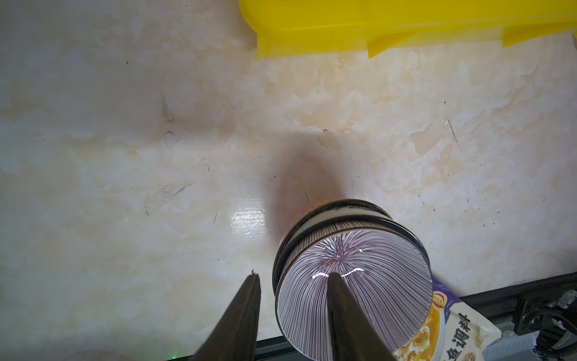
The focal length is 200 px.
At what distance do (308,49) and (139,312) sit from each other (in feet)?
0.965

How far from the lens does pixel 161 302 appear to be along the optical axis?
8.30 inches

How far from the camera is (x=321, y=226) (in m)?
0.142

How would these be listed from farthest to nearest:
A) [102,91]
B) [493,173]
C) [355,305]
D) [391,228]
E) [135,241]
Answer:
[493,173]
[135,241]
[102,91]
[391,228]
[355,305]

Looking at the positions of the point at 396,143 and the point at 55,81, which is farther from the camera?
the point at 396,143

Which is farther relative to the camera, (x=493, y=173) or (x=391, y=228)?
(x=493, y=173)

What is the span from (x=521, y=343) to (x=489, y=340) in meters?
0.133

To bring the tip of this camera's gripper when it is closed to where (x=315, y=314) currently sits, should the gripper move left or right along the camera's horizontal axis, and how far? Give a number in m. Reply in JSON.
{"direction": "right", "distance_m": 0.019}

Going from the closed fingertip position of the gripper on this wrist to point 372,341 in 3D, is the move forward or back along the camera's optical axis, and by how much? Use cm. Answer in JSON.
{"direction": "back", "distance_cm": 3.5}

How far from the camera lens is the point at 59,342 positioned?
7.83 inches

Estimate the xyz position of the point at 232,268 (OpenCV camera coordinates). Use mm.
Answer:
(-63, 96, 218)

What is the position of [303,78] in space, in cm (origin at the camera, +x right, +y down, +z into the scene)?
(1.2, -8.2, 18.8)

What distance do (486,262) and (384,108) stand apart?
0.273 meters

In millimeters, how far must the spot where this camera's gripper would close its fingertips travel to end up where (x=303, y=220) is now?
67

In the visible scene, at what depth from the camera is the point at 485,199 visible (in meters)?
0.265

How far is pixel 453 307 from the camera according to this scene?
274 mm

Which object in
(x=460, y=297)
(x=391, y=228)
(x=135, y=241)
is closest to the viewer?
(x=391, y=228)

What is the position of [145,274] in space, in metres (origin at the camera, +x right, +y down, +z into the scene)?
(-0.145, 0.094, 0.201)

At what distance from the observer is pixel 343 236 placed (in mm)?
134

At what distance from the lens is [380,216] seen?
0.469 ft

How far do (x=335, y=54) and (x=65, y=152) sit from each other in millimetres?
243

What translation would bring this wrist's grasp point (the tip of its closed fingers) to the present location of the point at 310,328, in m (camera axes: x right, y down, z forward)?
(0.015, 0.059, 0.060)

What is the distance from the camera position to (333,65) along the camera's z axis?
0.191m

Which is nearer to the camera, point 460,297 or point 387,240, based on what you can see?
point 387,240

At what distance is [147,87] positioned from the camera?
166 millimetres

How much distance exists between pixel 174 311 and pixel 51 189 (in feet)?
0.502

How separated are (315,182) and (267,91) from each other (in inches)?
3.80
